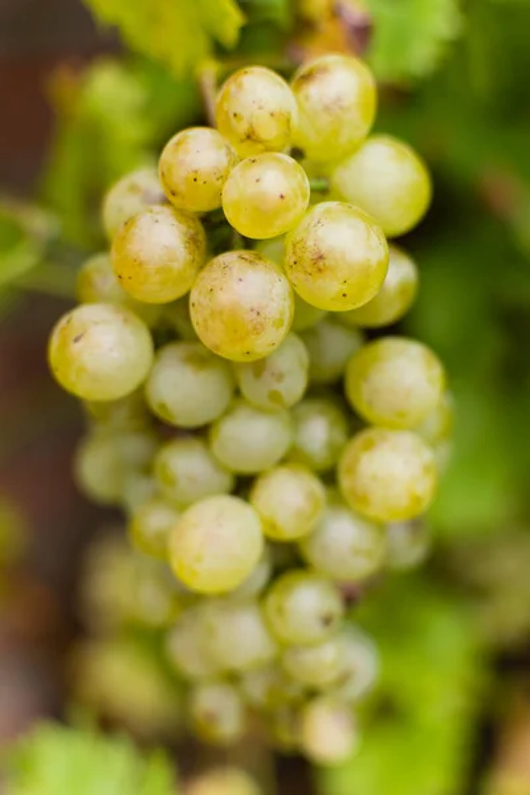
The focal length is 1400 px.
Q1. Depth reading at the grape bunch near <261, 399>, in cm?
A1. Somewhere near 24.8 cm.

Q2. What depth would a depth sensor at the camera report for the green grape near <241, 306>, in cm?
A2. About 22.4 cm from the camera.

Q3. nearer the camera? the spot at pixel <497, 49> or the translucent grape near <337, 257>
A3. The translucent grape near <337, 257> is the nearer one.

